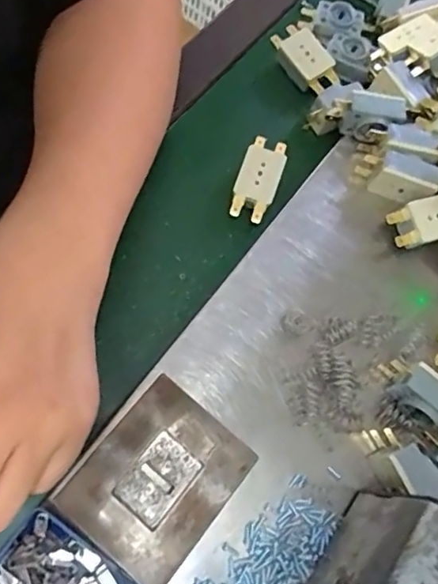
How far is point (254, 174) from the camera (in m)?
0.35
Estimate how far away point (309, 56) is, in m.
0.39
